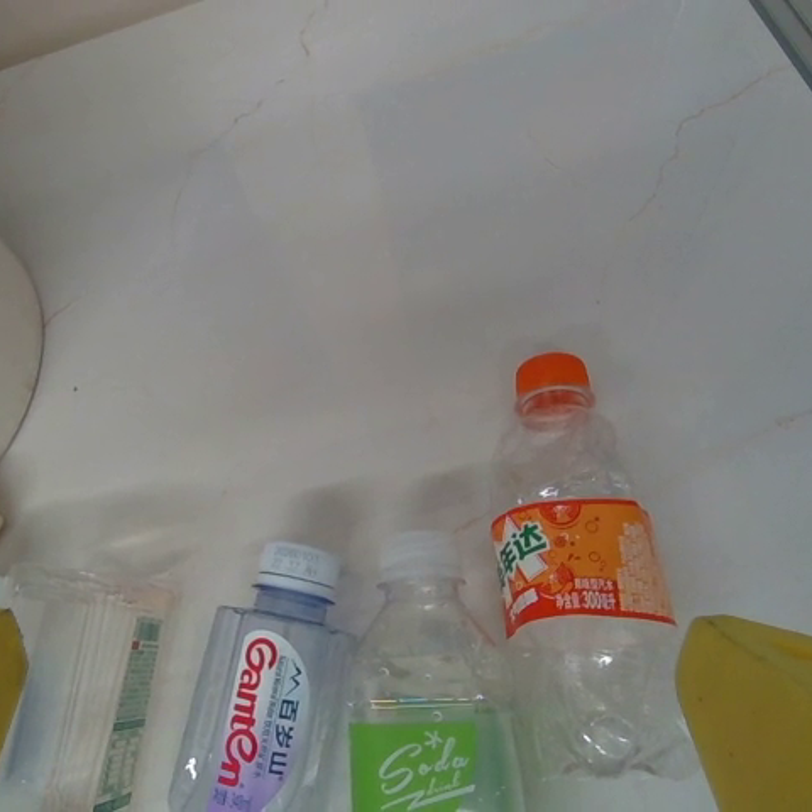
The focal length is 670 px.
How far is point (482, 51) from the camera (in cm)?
38.6
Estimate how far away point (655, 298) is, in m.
0.310
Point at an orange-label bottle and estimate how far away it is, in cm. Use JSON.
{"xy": [572, 567], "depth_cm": 22.3}
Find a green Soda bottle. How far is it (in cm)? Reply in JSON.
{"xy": [437, 728], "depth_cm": 21.1}
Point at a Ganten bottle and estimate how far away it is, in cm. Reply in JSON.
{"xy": [268, 694], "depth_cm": 22.5}
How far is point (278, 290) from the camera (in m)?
0.352
